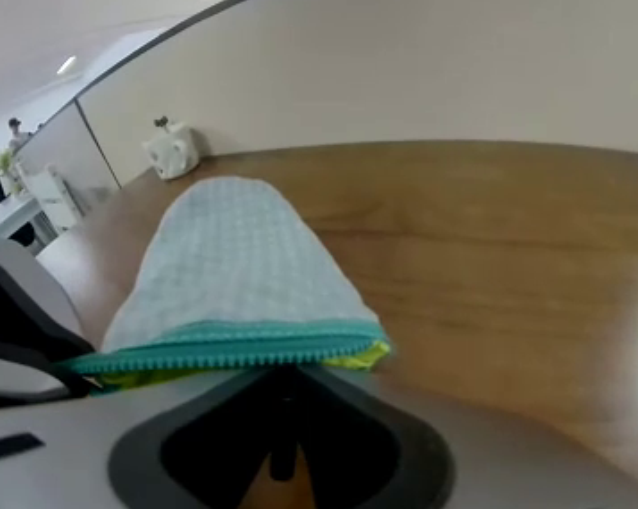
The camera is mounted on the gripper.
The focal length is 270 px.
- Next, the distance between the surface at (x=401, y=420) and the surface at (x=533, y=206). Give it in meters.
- Straight line: 0.253 m.
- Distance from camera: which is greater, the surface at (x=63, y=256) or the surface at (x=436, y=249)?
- The farther one is the surface at (x=63, y=256).
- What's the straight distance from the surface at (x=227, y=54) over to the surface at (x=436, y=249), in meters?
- Just about 0.436 m.
